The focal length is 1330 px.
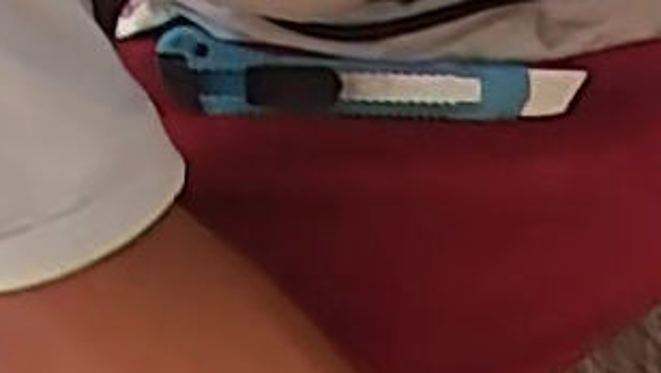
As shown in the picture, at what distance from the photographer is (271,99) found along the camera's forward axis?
1.688 ft

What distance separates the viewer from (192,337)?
0.39 meters

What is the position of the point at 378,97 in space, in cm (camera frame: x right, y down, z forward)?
(1.9, -3.4, 51.2)

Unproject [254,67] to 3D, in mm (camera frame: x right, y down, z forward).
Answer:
(-29, -46, 517)

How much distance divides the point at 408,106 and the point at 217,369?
16.1cm

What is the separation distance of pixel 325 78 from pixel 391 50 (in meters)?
0.03

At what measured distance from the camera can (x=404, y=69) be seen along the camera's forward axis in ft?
1.67

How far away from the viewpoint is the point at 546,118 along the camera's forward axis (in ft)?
1.60

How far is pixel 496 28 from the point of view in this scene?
1.646 feet

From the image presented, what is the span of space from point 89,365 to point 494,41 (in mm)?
202

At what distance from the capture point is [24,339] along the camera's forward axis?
0.40 m

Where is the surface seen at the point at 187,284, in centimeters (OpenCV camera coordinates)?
(-4.2, 2.9, 39.9)

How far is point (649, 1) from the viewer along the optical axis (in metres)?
0.49

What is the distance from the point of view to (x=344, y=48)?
0.52 metres

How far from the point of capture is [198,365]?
38.6cm
